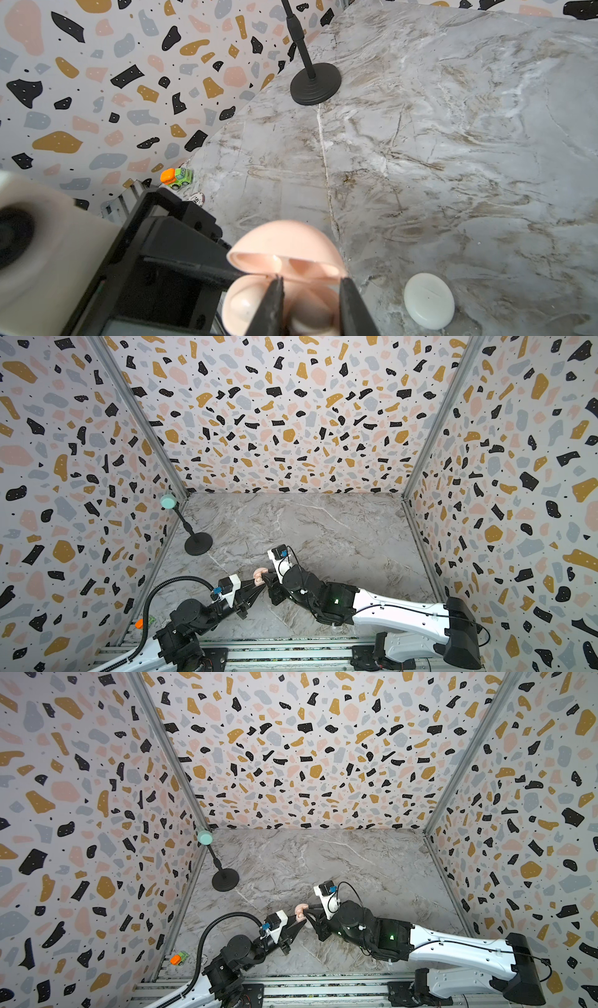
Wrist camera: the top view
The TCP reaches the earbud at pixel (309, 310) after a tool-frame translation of 0.0 centimeters to the right, 0.5 centimeters down and 0.3 centimeters back.
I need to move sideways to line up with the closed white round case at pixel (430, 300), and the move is 12.8 centimeters to the right.
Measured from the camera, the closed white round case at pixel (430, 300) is 27.4 centimeters away.
